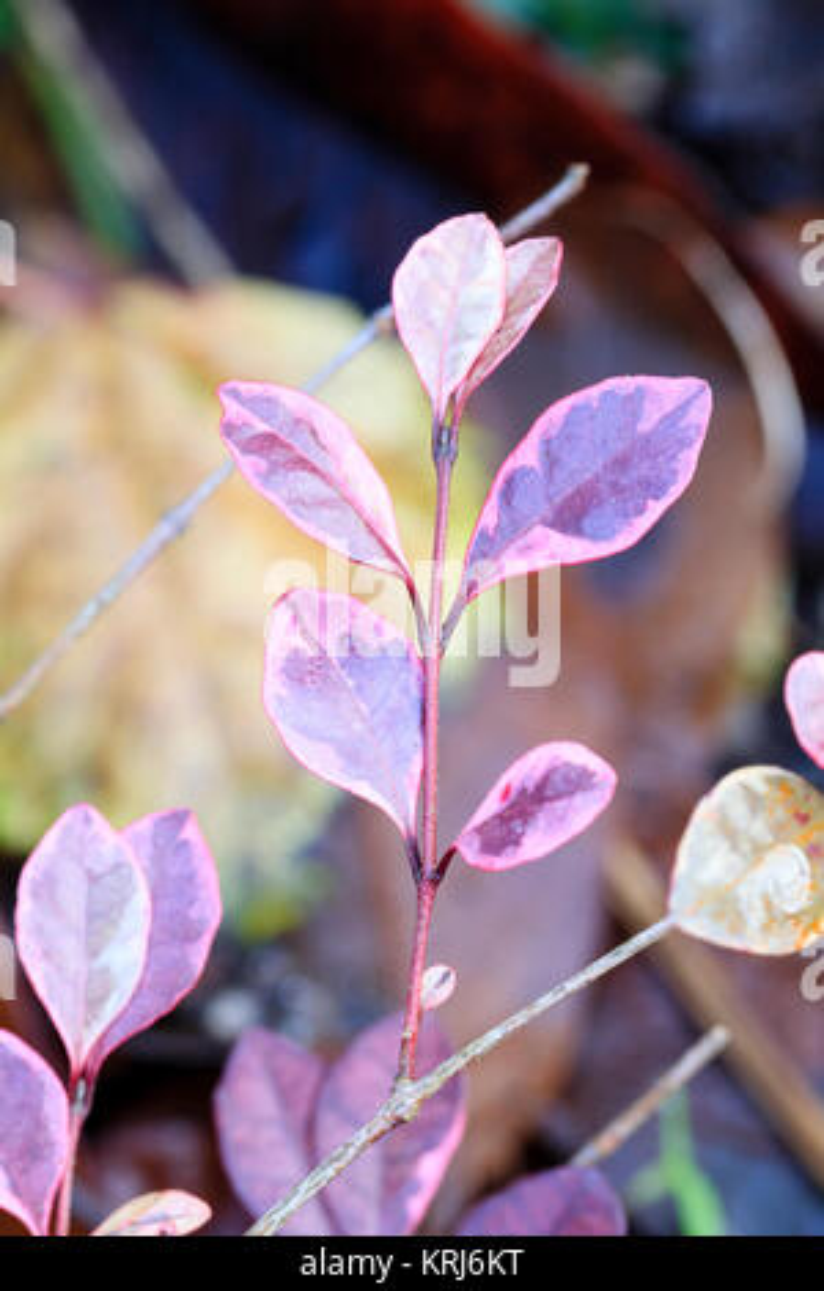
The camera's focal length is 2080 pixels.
the plant stem at (432, 723) long side - 6 cm
estimated depth of the plant stem at (432, 723) - 19 cm
depth of the purple leaf at (83, 927) - 20 cm
